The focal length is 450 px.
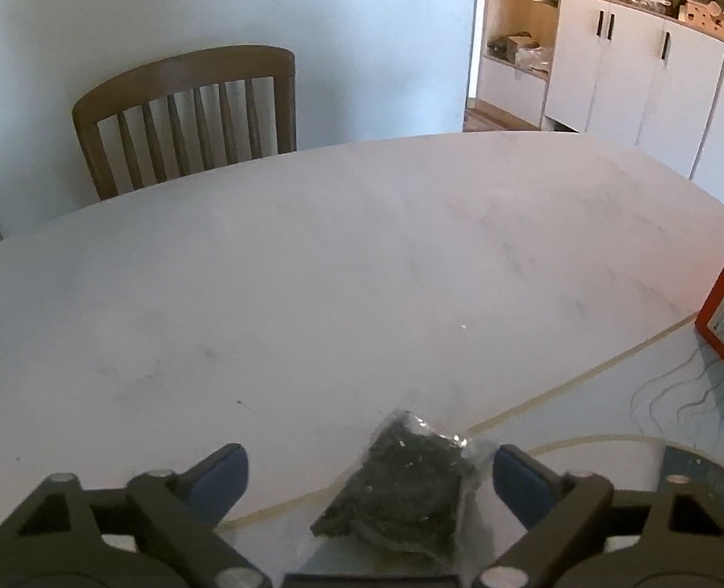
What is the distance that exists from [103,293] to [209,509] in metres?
0.200

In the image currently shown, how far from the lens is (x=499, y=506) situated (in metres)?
0.156

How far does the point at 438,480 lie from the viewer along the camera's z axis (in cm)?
13.6

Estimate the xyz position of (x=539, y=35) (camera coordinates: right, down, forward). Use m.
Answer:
(1.094, -1.685, 2.379)

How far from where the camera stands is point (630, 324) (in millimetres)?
234

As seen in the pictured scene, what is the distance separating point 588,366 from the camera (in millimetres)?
210

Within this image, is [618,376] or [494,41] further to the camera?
[494,41]

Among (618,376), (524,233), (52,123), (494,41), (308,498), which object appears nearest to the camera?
(308,498)

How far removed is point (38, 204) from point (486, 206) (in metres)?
1.015

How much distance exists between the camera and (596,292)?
255 mm

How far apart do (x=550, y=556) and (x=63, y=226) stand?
1.319ft

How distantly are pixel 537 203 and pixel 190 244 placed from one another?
0.858 feet

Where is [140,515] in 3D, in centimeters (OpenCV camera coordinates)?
(-4.6, 4.4, 7.6)

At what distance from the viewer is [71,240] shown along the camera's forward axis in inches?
11.95

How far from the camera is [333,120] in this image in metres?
1.098

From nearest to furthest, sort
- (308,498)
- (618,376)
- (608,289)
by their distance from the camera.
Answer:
(308,498) → (618,376) → (608,289)

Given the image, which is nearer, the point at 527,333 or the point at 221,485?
the point at 221,485

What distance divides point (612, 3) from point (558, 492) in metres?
2.460

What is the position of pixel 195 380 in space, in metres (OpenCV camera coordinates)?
(-0.080, 0.040, 0.203)

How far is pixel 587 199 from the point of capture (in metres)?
0.350

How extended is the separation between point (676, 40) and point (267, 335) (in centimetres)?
221.1

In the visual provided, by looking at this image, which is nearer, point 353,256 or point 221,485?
point 221,485

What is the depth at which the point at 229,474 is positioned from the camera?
12.3 centimetres
